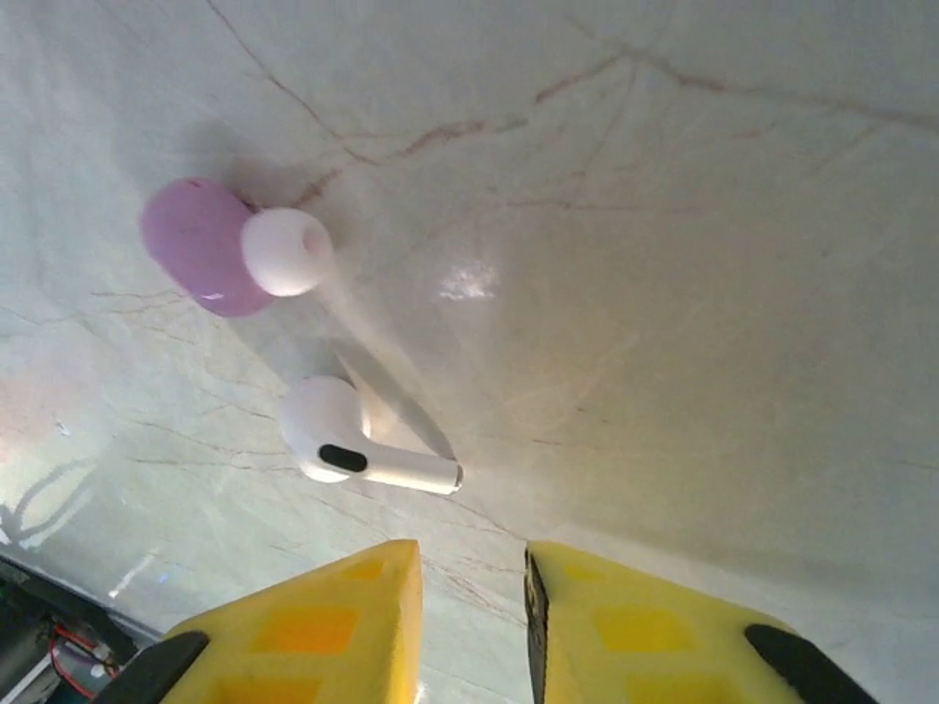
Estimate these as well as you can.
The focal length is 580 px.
1. Is the pink bud @ [206, 248] outside the sphere of radius 1.2 inches centered on the gripper fingertips?
Yes
2. From the viewpoint of the camera, is the white bud @ [360, 453] to the right or left of the pink bud @ [206, 248]?
right
3. Which vertical direction in the frame moves the gripper away from the white bud @ [360, 453]?
down
